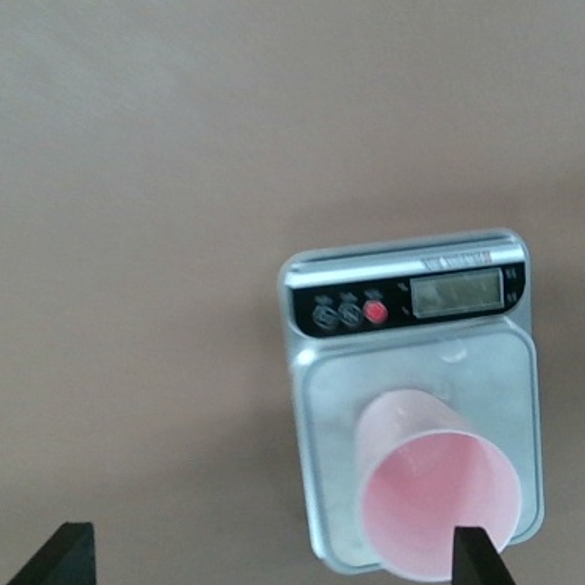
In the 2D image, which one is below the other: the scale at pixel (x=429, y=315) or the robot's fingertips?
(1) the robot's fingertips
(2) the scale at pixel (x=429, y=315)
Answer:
(1)
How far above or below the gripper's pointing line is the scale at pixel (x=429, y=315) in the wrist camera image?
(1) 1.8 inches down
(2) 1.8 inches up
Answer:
(2)
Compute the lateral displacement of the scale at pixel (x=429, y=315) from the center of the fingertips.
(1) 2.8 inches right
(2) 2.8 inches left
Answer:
(1)
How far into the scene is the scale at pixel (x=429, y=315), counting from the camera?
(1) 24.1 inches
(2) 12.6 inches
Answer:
(2)
